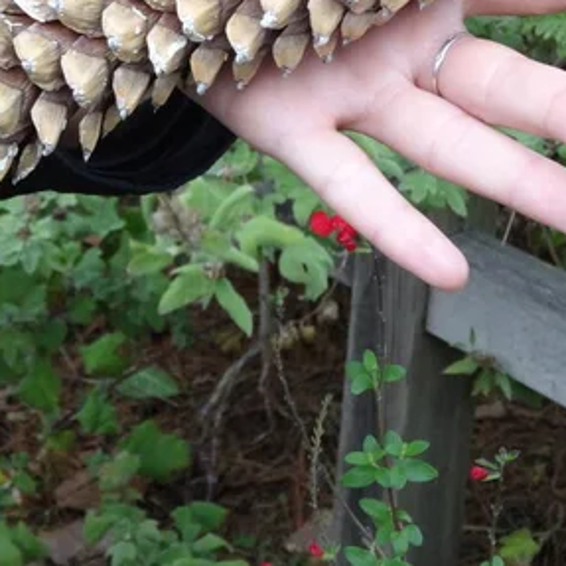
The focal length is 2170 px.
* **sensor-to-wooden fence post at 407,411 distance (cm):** 129.6
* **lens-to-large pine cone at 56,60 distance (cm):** 78.8
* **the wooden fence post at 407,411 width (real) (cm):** 7.7
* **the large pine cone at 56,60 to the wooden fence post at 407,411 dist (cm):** 57.9
